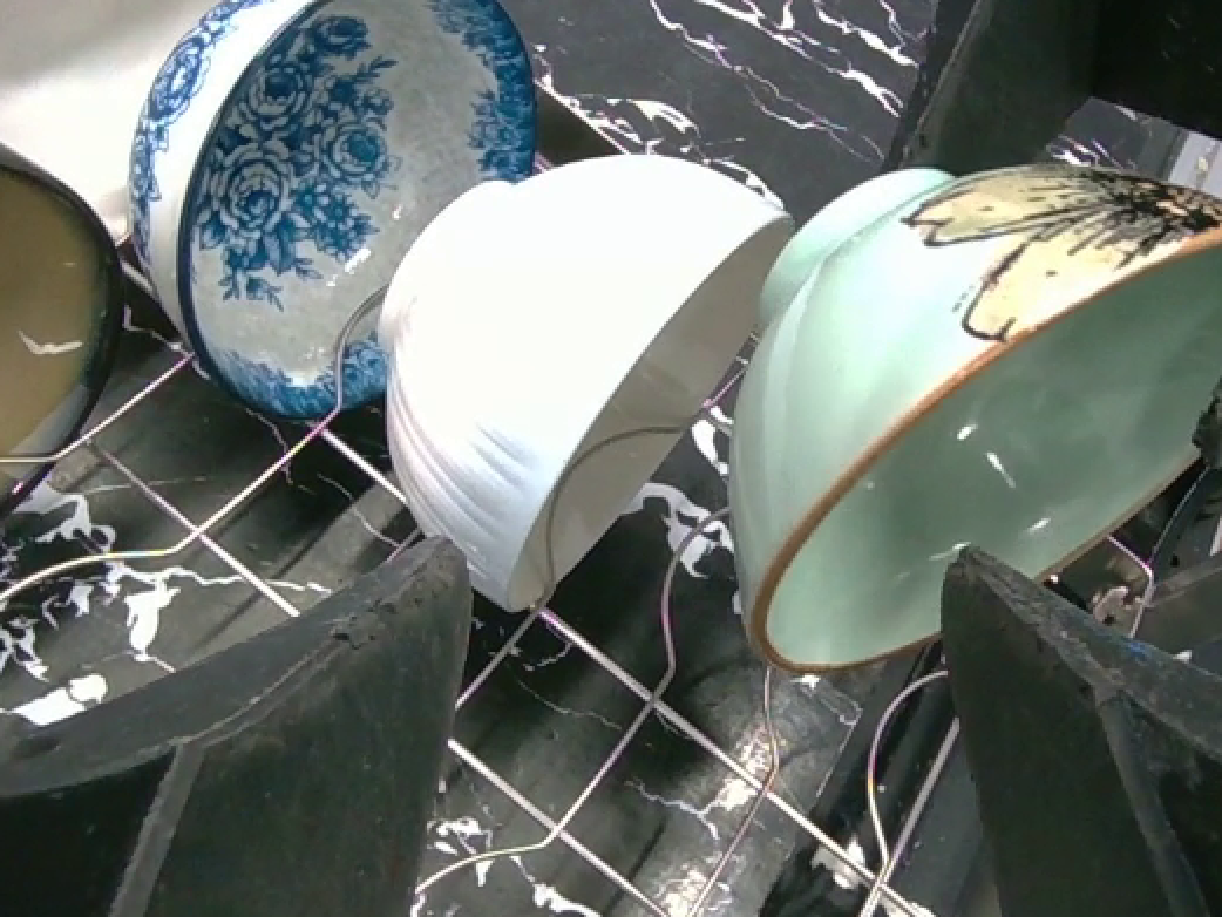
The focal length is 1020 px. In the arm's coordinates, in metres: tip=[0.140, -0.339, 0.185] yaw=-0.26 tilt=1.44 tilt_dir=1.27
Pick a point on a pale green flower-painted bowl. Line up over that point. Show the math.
Pale green flower-painted bowl: at (1009, 308)
Going straight down, the gripper lands at: (505, 807)
Error right in the picture ≈ 0.029 m
Error up in the picture ≈ 0.025 m
Picture right, in the arm's axes = (cos(yaw), sin(yaw)) = (cos(-0.26), sin(-0.26)) = (0.966, -0.257)
Picture up, in the arm's axes = (-sin(yaw), cos(yaw)) = (0.257, 0.966)
Move = error right × picture right + error up × picture up = 0.029 × (0.966, -0.257) + 0.025 × (0.257, 0.966) = (0.034, 0.017) m
New position = tip + move = (0.140, -0.339) + (0.034, 0.017) = (0.174, -0.322) m
Length of the move = √(0.034² + 0.017²) = 0.038 m
Lined up to begin with (within 0.02 m)? 0.038 ≥ 0.02, so no
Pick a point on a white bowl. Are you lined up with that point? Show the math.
White bowl: at (566, 320)
Going straight down, the gripper lands at: (505, 807)
Error right in the picture ≈ -0.019 m (measured parallel to the ground, though from here the point appears right of the landing spot)
Error up in the picture ≈ 0.061 m
Picture right, in the arm's axes = (cos(yaw), sin(yaw)) = (cos(-0.26), sin(-0.26)) = (0.966, -0.257)
Picture up, in the arm's axes = (-sin(yaw), cos(yaw)) = (0.257, 0.966)
Move = error right × picture right + error up × picture up = -0.019 × (0.966, -0.257) + 0.061 × (0.257, 0.966) = (-0.003, 0.064) m
New position = tip + move = (0.140, -0.339) + (-0.003, 0.064) = (0.137, -0.275) m
Length of the move = √((-0.003)² + 0.064²) = 0.064 m
Lined up (within 0.02 m)? 0.064 ≥ 0.02, so no
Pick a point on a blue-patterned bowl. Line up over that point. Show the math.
Blue-patterned bowl: at (338, 106)
Going straight down, the gripper lands at: (505, 807)
Error right in the picture ≈ -0.080 m
Error up in the picture ≈ 0.166 m
Picture right, in the arm's axes = (cos(yaw), sin(yaw)) = (cos(-0.26), sin(-0.26)) = (0.966, -0.257)
Picture up, in the arm's axes = (-sin(yaw), cos(yaw)) = (0.257, 0.966)
Move = error right × picture right + error up × picture up = -0.080 × (0.966, -0.257) + 0.166 × (0.257, 0.966) = (-0.035, 0.181) m
New position = tip + move = (0.140, -0.339) + (-0.035, 0.181) = (0.105, -0.158) m
Length of the move = √((-0.035)² + 0.181²) = 0.184 m
Lined up to begin with (within 0.02 m)? 0.184 ≥ 0.02, so no
